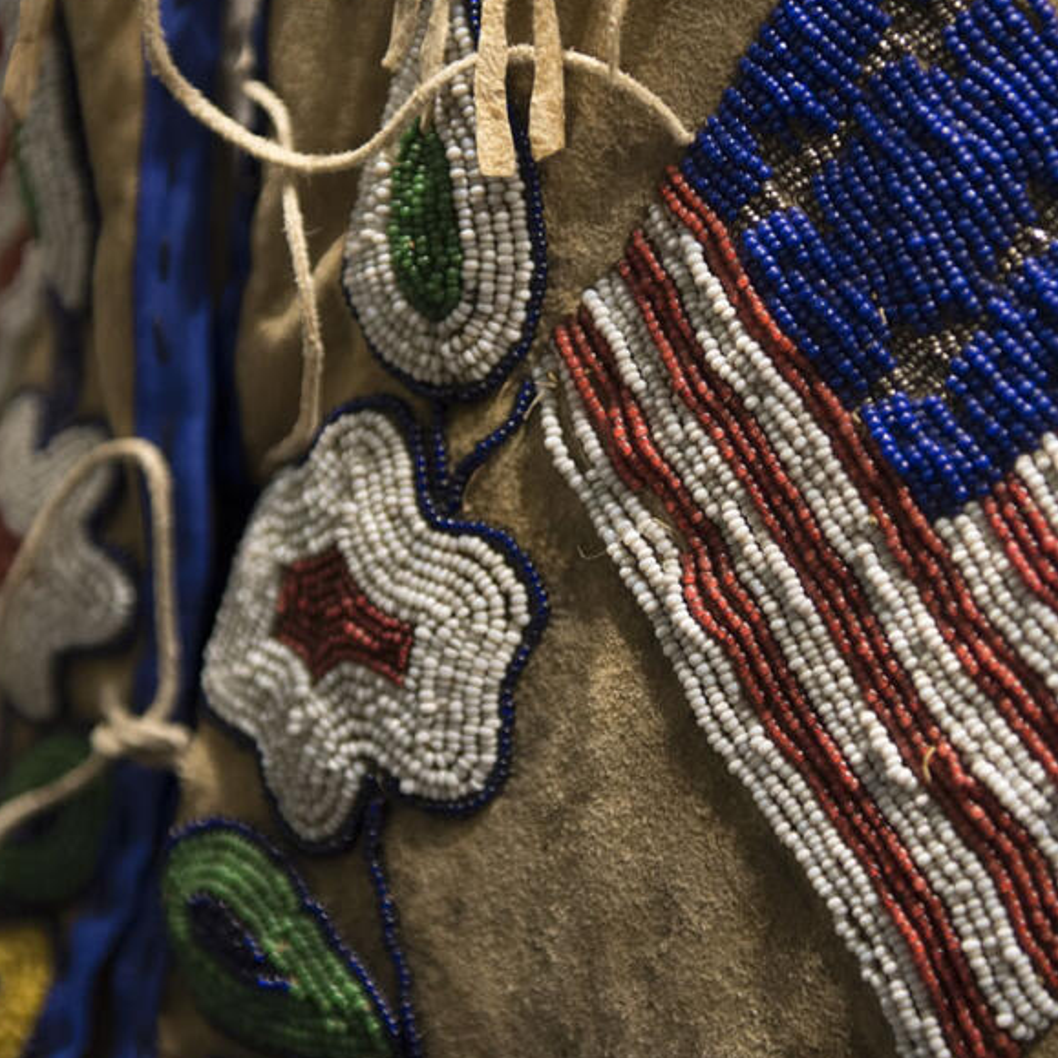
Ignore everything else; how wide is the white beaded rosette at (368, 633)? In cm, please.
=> The real-world width of the white beaded rosette at (368, 633) is close to 3.3 centimetres.
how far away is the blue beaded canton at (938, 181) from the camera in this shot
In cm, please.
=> In camera coordinates, the blue beaded canton at (938, 181) has a depth of 25.7 centimetres.
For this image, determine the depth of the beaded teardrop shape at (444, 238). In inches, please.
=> The range from the camera to the beaded teardrop shape at (444, 238) is 10.7 inches.
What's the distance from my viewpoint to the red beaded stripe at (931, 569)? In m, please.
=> Seen from the camera, the red beaded stripe at (931, 569) lies at a depth of 0.259 metres.
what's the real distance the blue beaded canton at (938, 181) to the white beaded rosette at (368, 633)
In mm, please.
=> In the real scene, the blue beaded canton at (938, 181) and the white beaded rosette at (368, 633) are separated by 73 millimetres, point to point.
